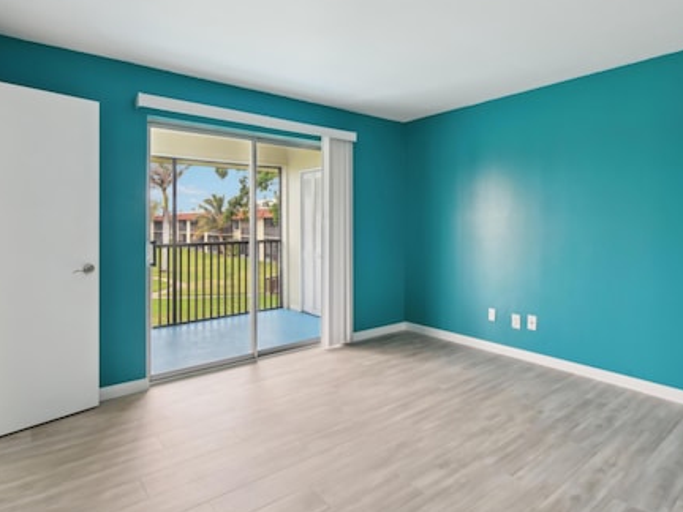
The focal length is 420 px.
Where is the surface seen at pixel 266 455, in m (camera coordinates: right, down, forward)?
(-0.42, 1.11, 2.39)

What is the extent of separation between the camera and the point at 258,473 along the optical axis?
2.22 metres

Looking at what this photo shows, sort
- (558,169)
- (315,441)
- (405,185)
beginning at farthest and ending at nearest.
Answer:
(405,185) > (558,169) > (315,441)

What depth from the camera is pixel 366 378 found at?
11.6 ft

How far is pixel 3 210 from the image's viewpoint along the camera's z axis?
8.40ft

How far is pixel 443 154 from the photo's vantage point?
4.62 metres

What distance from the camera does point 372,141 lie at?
4777 millimetres

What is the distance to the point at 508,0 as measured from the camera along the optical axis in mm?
2253

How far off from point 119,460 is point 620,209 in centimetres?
387

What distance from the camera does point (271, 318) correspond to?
5772 millimetres

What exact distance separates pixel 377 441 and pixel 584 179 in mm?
2739

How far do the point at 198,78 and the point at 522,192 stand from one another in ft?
10.2

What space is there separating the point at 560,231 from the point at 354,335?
2.34 m

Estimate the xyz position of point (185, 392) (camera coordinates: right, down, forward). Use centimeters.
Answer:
(-119, 104, 327)

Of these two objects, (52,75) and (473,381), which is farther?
(473,381)

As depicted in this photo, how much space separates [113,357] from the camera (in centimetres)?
321

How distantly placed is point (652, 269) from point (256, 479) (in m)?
3.13

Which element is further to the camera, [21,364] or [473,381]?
[473,381]

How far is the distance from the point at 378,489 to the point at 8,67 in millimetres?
3430

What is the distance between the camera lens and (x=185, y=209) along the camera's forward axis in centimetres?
517

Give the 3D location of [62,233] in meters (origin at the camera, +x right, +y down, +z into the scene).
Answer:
(-1.84, -0.16, 2.80)

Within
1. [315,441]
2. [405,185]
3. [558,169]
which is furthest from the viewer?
[405,185]

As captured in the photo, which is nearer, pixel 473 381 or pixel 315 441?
pixel 315 441
